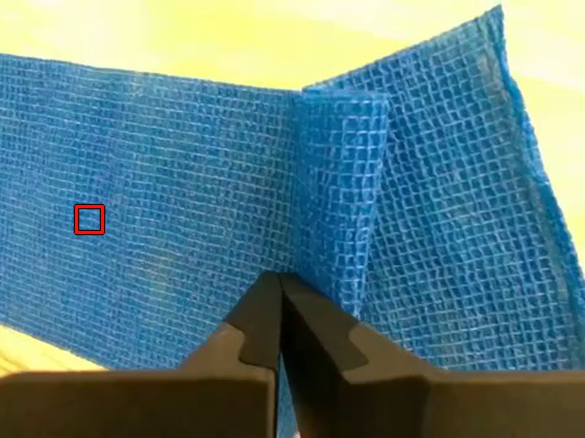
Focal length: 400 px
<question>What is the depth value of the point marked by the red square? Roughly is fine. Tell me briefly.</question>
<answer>14cm.</answer>
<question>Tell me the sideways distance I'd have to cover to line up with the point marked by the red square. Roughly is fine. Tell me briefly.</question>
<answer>Best guess: 6cm left.</answer>
